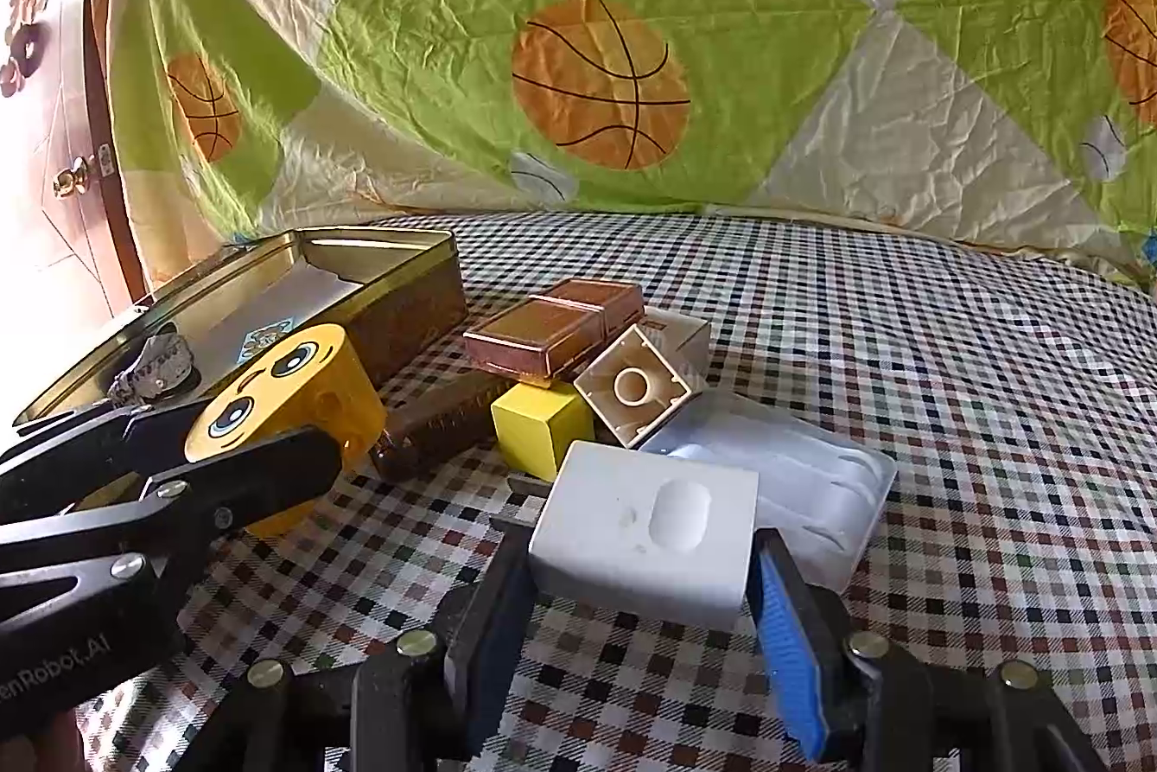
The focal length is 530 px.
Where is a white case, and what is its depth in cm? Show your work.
Location: (646, 530)
Edge pixels: (538, 517), (750, 552)
Size in pixels = sqrt((750 - 538)**2 + (552 - 517)**2) = 215 px
Physical size ~ 4.6 cm
Depth = focal length * physical size / size in pixels = 530 * 4.6 / 215 = 11.3 cm
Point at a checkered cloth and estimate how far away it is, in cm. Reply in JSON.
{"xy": [1020, 457], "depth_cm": 19.4}
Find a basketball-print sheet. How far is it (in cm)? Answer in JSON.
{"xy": [632, 66], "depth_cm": 37.4}
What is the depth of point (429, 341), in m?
0.282
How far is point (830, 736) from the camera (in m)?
0.060
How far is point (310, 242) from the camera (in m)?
0.350
